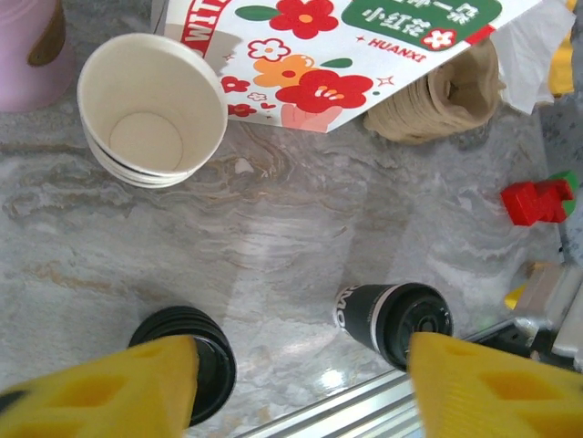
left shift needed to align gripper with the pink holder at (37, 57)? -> Yes.
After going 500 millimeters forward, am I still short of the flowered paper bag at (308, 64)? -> No.
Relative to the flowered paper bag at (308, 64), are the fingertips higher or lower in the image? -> Lower.
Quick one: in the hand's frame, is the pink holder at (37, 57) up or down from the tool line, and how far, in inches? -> Up by 2.7 inches.
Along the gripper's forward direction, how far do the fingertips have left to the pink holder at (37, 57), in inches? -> Around 8.4 inches.
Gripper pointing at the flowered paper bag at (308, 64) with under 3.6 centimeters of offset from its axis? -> No.
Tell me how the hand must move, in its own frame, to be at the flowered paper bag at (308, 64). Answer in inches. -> Right by 0.2 inches, then up by 2.4 inches, then forward by 9.9 inches.
